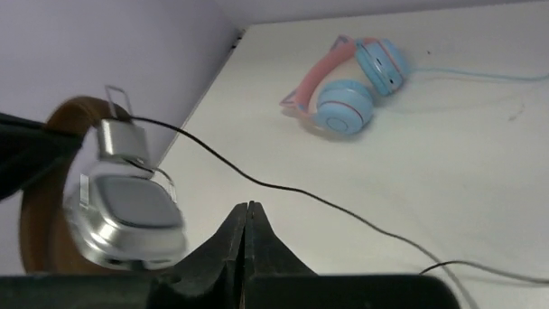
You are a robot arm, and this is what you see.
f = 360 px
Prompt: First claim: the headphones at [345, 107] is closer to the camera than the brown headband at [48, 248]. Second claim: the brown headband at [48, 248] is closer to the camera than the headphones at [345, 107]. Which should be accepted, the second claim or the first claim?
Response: the second claim

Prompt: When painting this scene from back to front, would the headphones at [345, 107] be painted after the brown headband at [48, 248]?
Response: no

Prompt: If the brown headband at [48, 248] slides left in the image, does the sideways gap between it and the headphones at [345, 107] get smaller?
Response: no

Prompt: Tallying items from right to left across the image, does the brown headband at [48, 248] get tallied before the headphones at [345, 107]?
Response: no

